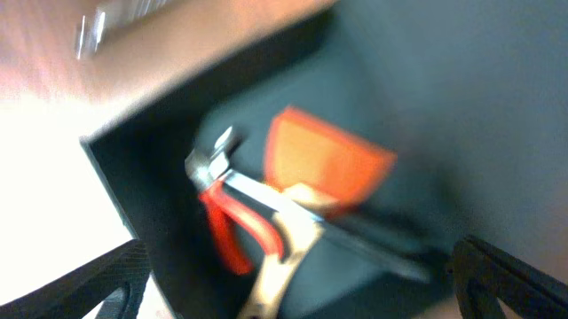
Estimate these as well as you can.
With respect to the gripper tips, the lateral displacement of the red-handled pliers at pixel <225, 208> is 0.05 m left.
The forward distance from the fingertips along the gripper's pointing direction to the red-handled pliers at pixel <225, 208> is 0.12 m.
